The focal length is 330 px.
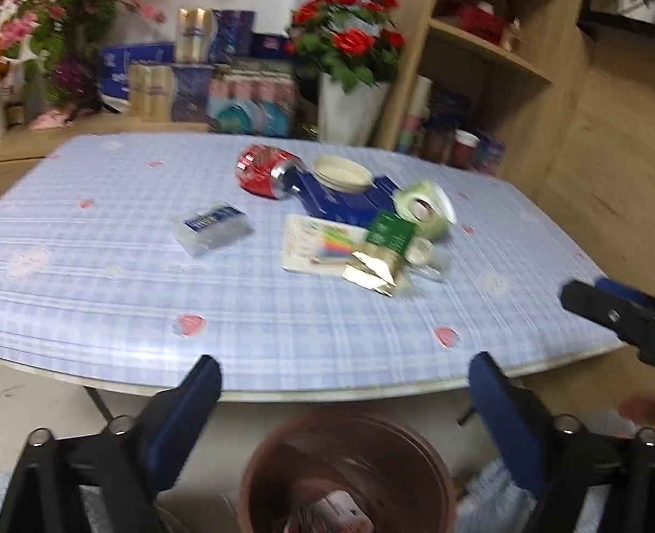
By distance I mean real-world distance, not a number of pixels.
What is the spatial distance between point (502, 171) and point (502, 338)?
0.766 meters

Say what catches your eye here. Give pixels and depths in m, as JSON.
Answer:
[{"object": "wrapper", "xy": [326, 532], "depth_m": 0.434}]

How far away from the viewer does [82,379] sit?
0.763 ft

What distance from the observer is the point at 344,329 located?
31.4cm

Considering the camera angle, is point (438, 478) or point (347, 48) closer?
point (438, 478)

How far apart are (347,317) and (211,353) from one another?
0.136m

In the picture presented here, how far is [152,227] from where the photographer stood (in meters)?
0.378

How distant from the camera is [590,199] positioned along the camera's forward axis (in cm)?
68.4

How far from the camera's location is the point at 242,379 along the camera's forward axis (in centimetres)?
26.6

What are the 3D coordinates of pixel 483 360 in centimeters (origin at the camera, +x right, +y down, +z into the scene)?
(5.2, 3.2, 9.9)

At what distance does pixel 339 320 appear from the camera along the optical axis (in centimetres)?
32.2

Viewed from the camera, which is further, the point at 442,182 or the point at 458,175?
the point at 458,175

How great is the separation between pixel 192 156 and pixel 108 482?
608 mm

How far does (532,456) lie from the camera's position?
0.063m

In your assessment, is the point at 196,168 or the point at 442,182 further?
the point at 442,182

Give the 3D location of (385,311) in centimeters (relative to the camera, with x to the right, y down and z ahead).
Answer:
(6.0, 4.8, 34.4)

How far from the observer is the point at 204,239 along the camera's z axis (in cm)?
34.8

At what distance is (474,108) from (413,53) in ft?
1.768
